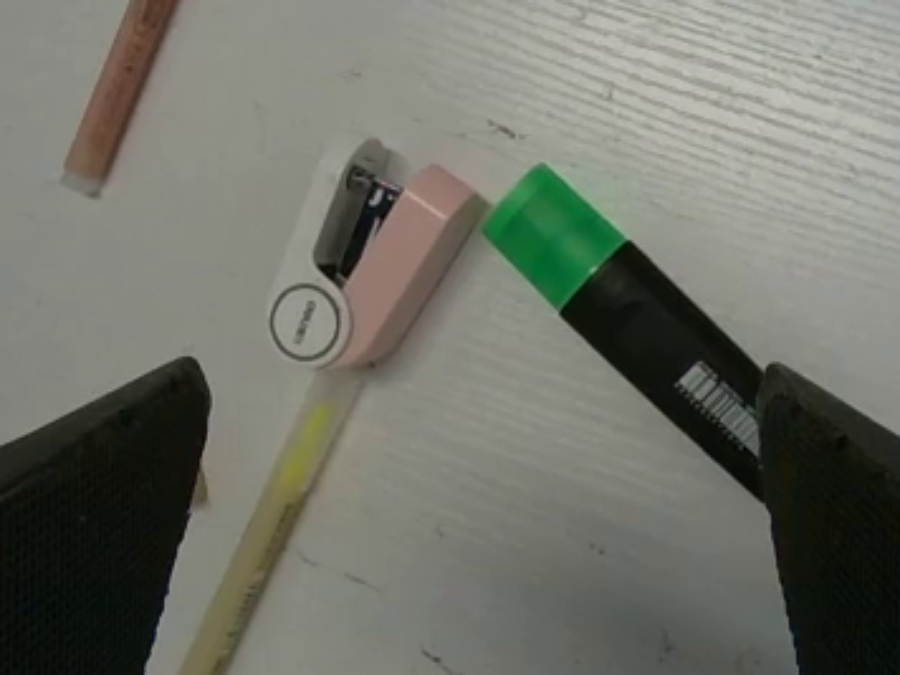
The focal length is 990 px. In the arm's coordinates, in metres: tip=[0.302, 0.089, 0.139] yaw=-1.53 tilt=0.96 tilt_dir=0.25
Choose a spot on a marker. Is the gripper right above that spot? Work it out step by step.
Marker: pixel (580, 261)
Going straight down, the gripper lands at: (619, 358)
Gap right in the picture ~ -0.010 m
Gap up in the picture ~ 0.025 m
Picture right, in the arm's axes = (cos(yaw), sin(yaw)) = (cos(-1.53), sin(-1.53)) = (0.041, -0.999)
Picture up, in the arm's axes = (-sin(yaw), cos(yaw)) = (0.999, 0.041)
Move = gap right * picture right + gap up * picture up = -0.010 * (0.041, -0.999) + 0.025 * (0.999, 0.041) = (0.025, 0.011) m
New position = tip + move = (0.302, 0.089) + (0.025, 0.011) = (0.327, 0.100) m
Length of the move = sqrt(0.025**2 + 0.011**2) = 0.027 m
Lined up (within 0.02 m)? 0.027 >= 0.02, so no
